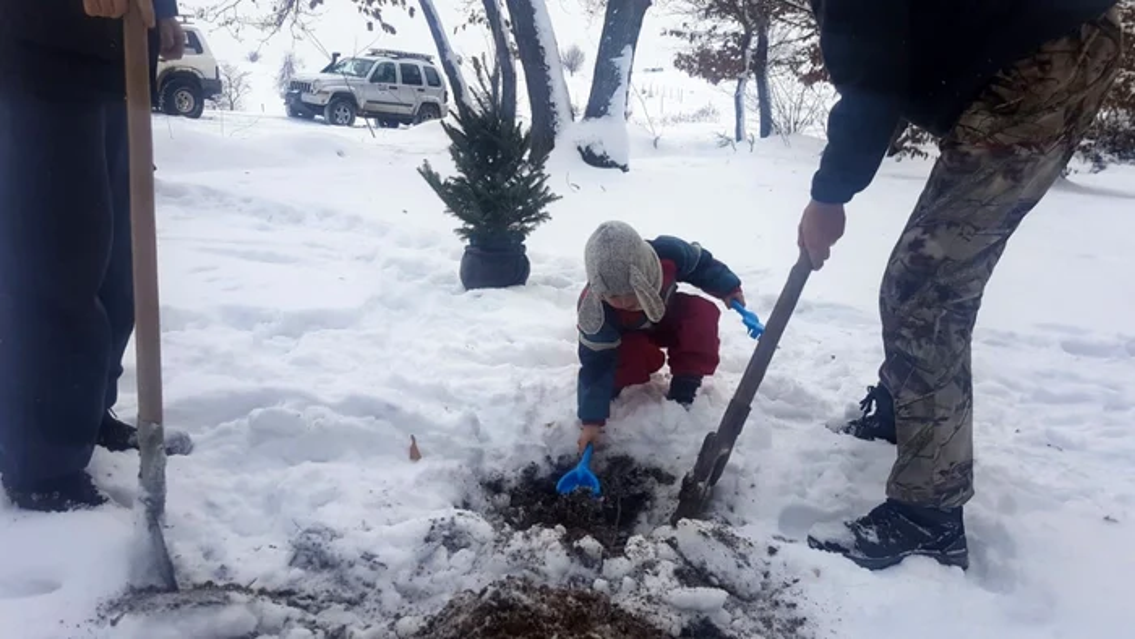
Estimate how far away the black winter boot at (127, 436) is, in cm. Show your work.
Opposite edges: (99, 427), (189, 453)
Actual size ≈ 26.0 cm
Apparent size = √((189 - 99)² + (453 - 427)²) = 94 px
Focal length ≈ 810 px
Distance = focal length · actual size / apparent size = 810 · 26.0 / 94 = 224.0 cm
